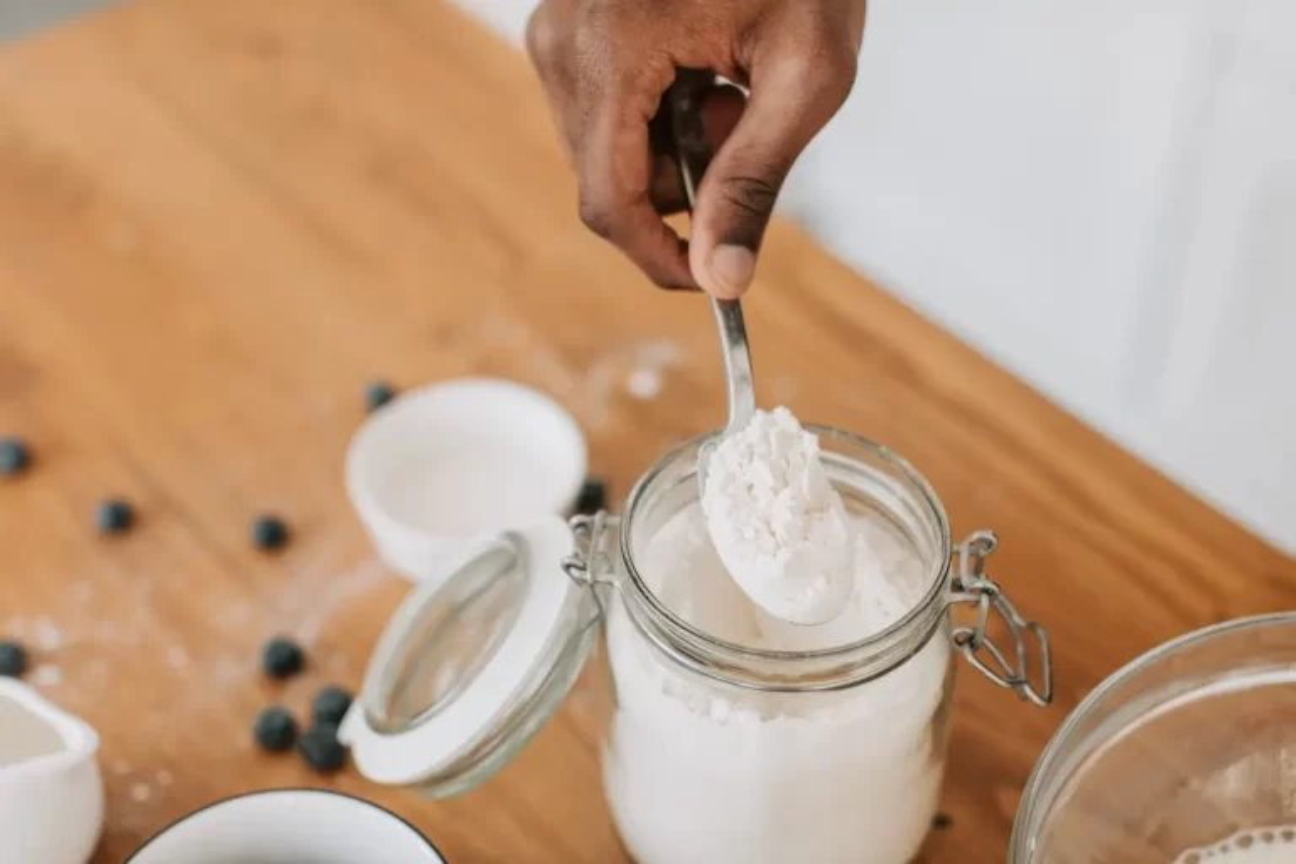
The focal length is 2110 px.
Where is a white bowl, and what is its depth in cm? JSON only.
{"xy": [461, 468], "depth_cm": 76.8}
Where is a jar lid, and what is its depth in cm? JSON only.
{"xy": [471, 662], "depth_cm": 61.8}
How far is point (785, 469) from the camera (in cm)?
56.1
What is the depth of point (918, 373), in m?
0.783
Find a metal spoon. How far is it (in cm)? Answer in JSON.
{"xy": [724, 309], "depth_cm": 62.1}
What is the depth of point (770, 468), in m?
0.560
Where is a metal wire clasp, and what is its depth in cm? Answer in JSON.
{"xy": [1009, 615], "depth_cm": 57.6}
